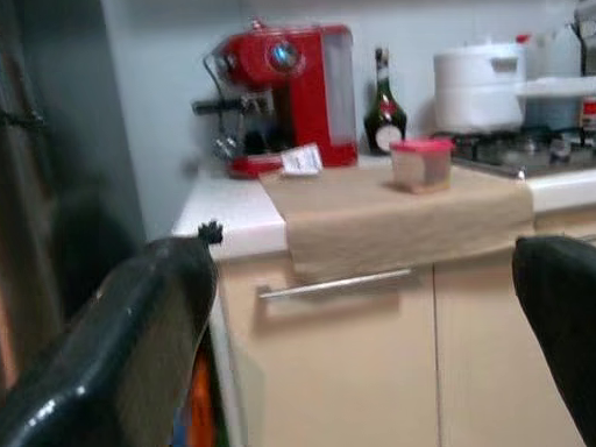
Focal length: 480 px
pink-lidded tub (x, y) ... (419,163)
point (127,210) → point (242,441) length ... 50.5 cm
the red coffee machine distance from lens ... 91.2 cm
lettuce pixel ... no lettuce visible
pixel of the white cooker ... (481,86)
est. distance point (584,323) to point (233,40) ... 87.6 cm
